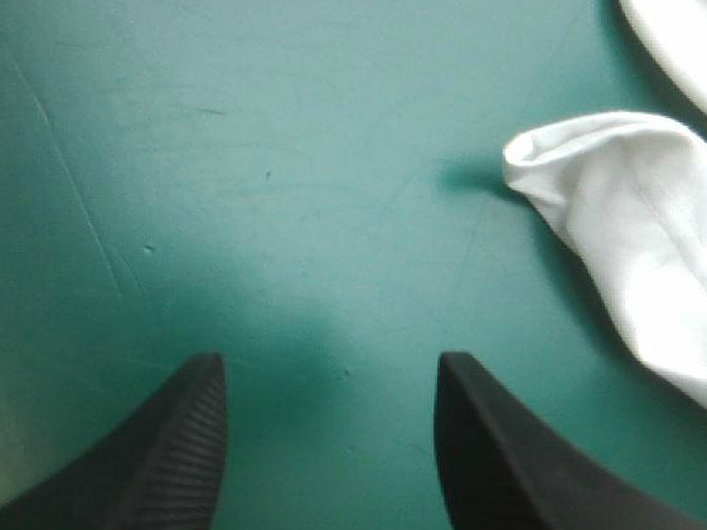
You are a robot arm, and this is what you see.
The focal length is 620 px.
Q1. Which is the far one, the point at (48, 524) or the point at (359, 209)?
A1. point at (359, 209)

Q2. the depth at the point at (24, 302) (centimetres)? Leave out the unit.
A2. 16.6

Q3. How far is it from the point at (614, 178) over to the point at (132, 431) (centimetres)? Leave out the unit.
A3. 15.9

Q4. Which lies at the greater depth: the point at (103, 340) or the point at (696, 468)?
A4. point at (696, 468)

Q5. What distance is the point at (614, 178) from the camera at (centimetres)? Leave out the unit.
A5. 19.2

